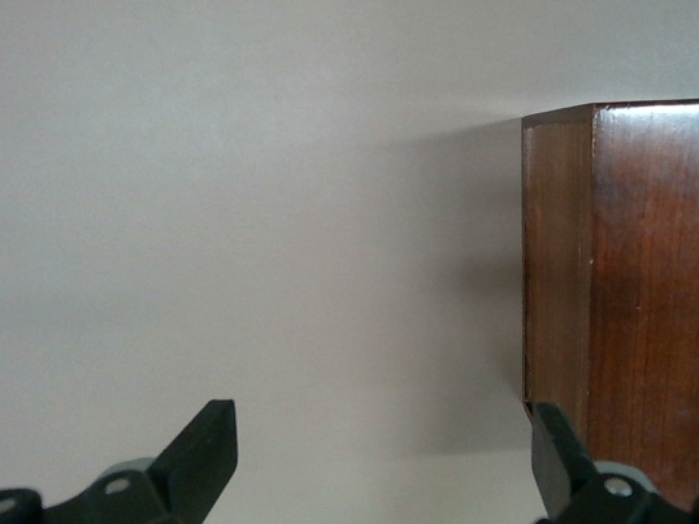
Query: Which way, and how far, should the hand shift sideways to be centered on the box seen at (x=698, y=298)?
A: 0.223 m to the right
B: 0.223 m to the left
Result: A
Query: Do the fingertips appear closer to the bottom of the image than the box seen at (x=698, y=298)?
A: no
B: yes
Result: B
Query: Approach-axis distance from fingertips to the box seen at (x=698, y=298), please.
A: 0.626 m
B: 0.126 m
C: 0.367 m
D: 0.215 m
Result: D
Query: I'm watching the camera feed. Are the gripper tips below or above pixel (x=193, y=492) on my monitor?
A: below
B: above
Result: B
